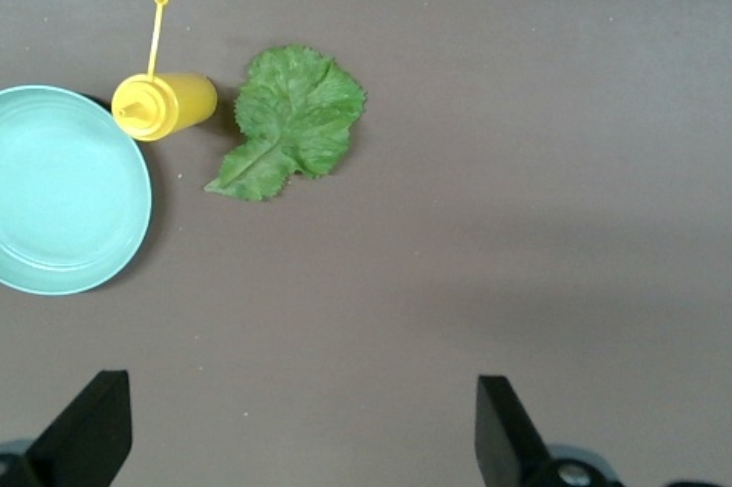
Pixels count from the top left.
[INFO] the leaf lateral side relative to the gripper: left
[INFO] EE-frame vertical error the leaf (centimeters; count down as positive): -6.3
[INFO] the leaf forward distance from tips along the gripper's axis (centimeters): 39.1
